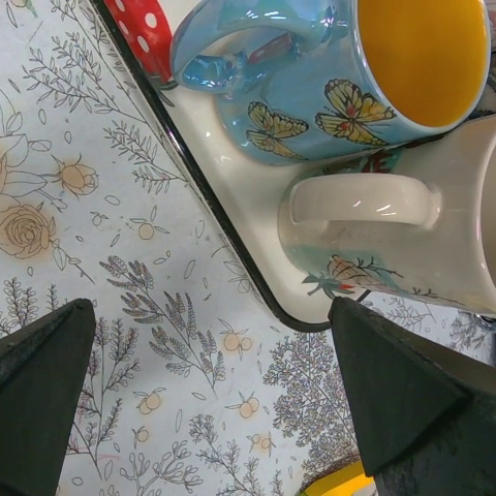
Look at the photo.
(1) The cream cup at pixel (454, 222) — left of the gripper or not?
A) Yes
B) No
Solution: B)
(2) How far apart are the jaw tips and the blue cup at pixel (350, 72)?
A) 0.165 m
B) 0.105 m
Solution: B)
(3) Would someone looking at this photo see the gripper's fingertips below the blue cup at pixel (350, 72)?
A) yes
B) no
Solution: A)
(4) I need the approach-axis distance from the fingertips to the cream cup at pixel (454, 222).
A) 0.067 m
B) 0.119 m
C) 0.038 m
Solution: C)
